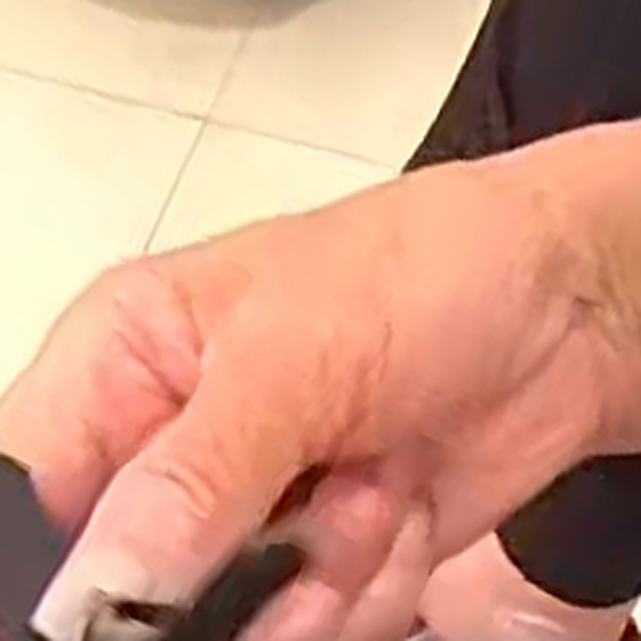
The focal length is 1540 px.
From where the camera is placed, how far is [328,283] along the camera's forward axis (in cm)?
23.9

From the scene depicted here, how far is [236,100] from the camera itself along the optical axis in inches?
37.51

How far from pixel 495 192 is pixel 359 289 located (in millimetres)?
36

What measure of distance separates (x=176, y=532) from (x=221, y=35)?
78.2 cm

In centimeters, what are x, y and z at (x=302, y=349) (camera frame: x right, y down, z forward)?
(-0.3, 0.4, 23.1)

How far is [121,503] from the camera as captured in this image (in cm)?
22.6

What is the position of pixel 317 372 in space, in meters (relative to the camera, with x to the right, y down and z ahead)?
(0.000, 0.008, 0.230)

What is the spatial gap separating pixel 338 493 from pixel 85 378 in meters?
0.045

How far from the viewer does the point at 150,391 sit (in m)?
0.253

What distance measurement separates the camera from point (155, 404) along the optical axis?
25.3cm

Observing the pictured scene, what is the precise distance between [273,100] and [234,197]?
7.5cm

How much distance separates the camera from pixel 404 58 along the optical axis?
3.294 feet

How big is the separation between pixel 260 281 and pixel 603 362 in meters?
0.066

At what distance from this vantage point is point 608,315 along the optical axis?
0.874 feet

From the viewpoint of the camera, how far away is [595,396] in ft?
0.893

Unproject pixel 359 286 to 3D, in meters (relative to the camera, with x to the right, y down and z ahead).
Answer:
(0.006, -0.005, 0.238)

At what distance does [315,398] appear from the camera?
230 mm
